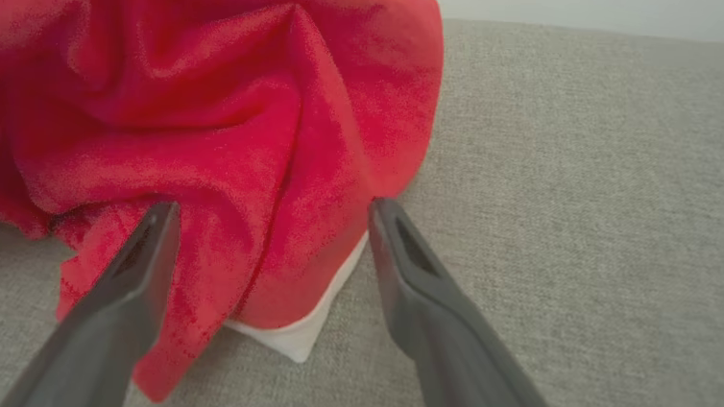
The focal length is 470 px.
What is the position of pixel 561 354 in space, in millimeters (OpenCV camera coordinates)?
(52, 40, 132)

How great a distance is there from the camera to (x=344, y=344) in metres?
0.129

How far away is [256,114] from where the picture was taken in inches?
4.58

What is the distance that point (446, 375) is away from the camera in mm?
74

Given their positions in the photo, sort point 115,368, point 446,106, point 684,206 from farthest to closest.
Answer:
point 446,106
point 684,206
point 115,368

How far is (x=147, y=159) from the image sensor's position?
4.30 inches

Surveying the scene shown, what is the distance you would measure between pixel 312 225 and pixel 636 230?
11.2 cm

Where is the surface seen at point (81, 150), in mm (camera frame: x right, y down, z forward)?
(-71, -14, 110)

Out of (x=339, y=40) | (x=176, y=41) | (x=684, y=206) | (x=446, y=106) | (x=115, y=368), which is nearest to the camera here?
(x=115, y=368)

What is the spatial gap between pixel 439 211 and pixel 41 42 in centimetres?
12.5

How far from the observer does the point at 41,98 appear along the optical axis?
10.0cm

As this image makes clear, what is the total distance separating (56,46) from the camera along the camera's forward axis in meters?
0.084

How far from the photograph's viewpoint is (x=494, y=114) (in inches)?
8.28

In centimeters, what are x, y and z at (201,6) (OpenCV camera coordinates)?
(-3.7, -4.5, 10.3)

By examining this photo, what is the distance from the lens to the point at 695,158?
0.195 metres

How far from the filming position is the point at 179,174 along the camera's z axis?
0.107 m

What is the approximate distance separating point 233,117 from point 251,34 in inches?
0.81

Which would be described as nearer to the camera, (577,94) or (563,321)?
(563,321)

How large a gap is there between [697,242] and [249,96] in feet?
0.485

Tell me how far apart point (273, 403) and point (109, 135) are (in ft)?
0.263

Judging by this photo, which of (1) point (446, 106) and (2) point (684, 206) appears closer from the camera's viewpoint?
(2) point (684, 206)

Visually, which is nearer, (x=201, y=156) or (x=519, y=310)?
(x=201, y=156)

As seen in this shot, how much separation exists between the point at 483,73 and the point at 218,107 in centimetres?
16.2
